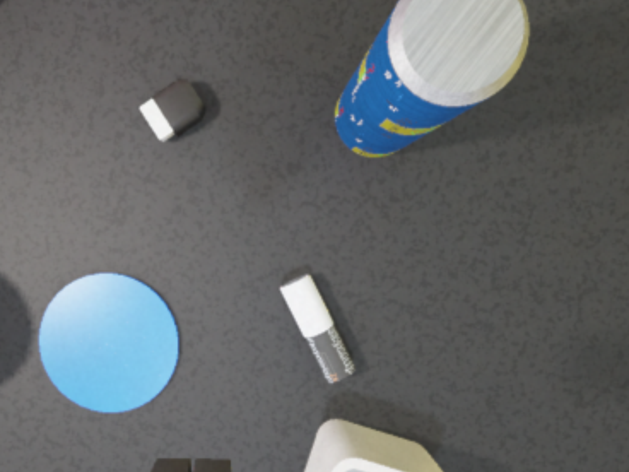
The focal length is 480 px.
Of the coaster at (108,342) and the can at (435,59), the shallower in depth is the can.
In this image, the depth of the plug at (175,110) is roughly 30 centimeters.
From the lens, the spot at pixel (595,260) is about 36 centimeters away.
From where the picture was taken, the battery at (318,329) is about 31 centimeters away.
When the spot at pixel (511,94) and the spot at pixel (397,466) are compared by camera distance, the farther is the spot at pixel (511,94).
